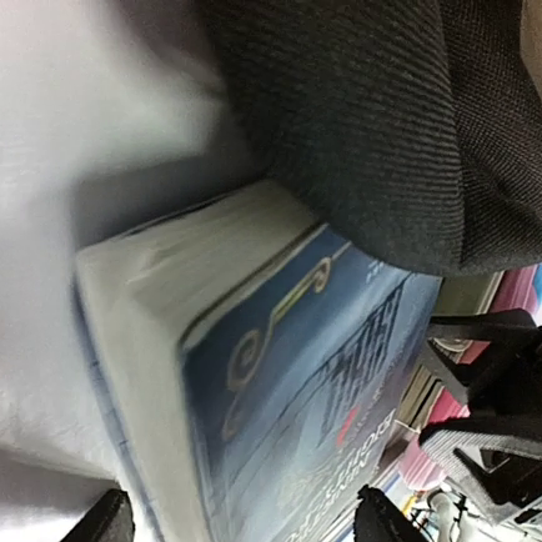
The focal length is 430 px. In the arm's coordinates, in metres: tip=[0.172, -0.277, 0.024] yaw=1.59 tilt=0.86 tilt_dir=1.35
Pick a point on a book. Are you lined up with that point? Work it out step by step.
Book: at (297, 375)
Spot straight below the gripper: (240, 499)
Error right in the picture ≈ 0.019 m
Error up in the picture ≈ 0.030 m
Picture right, in the arm's axes = (cos(yaw), sin(yaw)) = (cos(1.59), sin(1.59)) = (-0.019, 1.000)
Picture up, in the arm's axes = (-sin(yaw), cos(yaw)) = (-1.000, -0.019)
Move = error right × picture right + error up × picture up = 0.019 × (-0.019, 1.000) + 0.030 × (-1.000, -0.019) = (-0.030, 0.018) m
New position = tip + move = (0.172, -0.277) + (-0.030, 0.018) = (0.142, -0.259) m
Length of the move = √((-0.030)² + 0.018²) = 0.035 m
Lined up (within 0.02 m)? 0.035 ≥ 0.02, so no
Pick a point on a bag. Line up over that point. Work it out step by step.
Bag: at (397, 137)
Spot straight below the gripper: (240, 499)
Error right in the picture ≈ 0.026 m
Error up in the picture ≈ 0.081 m
Picture right, in the arm's axes = (cos(yaw), sin(yaw)) = (cos(1.59), sin(1.59)) = (-0.019, 1.000)
Picture up, in the arm's axes = (-sin(yaw), cos(yaw)) = (-1.000, -0.019)
Move = error right × picture right + error up × picture up = 0.026 × (-0.019, 1.000) + 0.081 × (-1.000, -0.019) = (-0.081, 0.024) m
New position = tip + move = (0.172, -0.277) + (-0.081, 0.024) = (0.091, -0.253) m
Length of the move = √((-0.081)² + 0.024²) = 0.084 m
Lined up before moving (within 0.02 m)? 0.084 ≥ 0.02, so no
